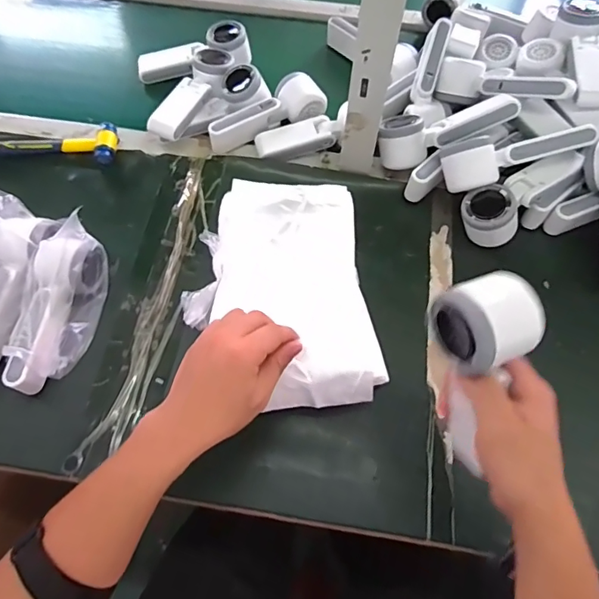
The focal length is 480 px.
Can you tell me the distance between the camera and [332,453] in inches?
18.63

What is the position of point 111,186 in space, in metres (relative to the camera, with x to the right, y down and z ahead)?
(-0.243, -0.147, 0.607)

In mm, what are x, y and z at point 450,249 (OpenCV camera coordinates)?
(183, -62, 576)

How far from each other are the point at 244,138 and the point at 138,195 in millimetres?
160

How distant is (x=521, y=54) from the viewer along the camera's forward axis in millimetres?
625

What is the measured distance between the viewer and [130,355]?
1.677 ft

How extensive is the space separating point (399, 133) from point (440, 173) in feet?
0.229

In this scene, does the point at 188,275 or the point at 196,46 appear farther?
the point at 196,46

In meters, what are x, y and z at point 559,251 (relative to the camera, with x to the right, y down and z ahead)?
(0.318, -0.060, 0.583)

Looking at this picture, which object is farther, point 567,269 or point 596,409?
point 567,269

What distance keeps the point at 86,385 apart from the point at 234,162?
32.4 cm

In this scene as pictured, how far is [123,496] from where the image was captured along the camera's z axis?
34.9 cm

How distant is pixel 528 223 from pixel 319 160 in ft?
0.906

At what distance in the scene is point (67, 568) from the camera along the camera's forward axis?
0.342 meters

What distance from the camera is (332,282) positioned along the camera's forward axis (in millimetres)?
505

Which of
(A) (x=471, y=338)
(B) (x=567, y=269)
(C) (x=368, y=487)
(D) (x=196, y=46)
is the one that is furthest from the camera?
(D) (x=196, y=46)

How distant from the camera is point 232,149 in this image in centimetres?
63.7

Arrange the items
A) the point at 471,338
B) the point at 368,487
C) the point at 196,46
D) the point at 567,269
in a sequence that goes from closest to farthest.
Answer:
the point at 471,338 < the point at 368,487 < the point at 567,269 < the point at 196,46

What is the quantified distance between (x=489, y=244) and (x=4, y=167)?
0.625 m

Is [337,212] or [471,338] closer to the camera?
[471,338]

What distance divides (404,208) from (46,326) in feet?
1.405

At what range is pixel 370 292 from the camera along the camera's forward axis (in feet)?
1.781

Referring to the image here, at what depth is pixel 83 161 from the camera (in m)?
0.622
